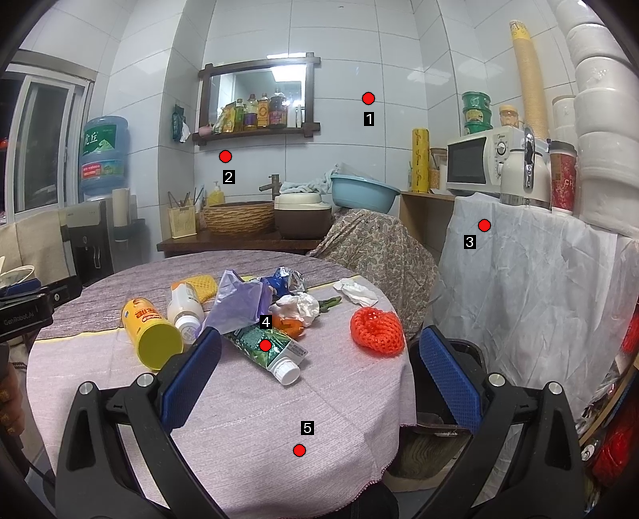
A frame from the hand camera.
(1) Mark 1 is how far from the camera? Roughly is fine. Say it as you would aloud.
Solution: One hundred twenty-five centimetres.
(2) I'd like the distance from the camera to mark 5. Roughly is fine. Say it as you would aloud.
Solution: Seventeen centimetres.
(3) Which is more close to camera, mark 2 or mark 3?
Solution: Mark 3.
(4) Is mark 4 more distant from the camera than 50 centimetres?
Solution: No.
